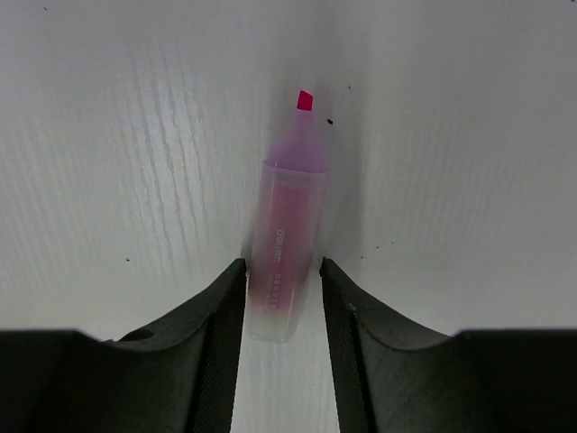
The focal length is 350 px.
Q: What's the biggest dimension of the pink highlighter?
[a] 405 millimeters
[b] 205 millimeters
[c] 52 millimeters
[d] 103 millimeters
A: d
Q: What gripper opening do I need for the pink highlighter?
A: 24 millimeters
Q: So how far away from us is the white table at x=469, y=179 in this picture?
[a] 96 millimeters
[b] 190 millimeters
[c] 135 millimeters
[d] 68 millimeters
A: c
